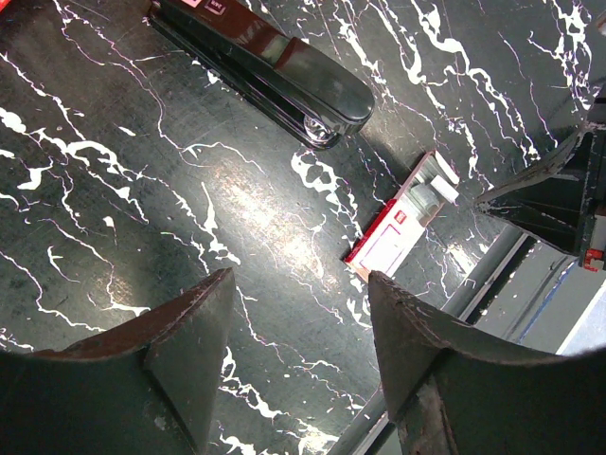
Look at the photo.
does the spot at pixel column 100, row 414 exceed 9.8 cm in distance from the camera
nope

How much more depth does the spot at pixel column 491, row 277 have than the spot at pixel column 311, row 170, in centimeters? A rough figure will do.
about 9 cm

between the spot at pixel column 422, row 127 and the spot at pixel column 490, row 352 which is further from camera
the spot at pixel column 422, row 127

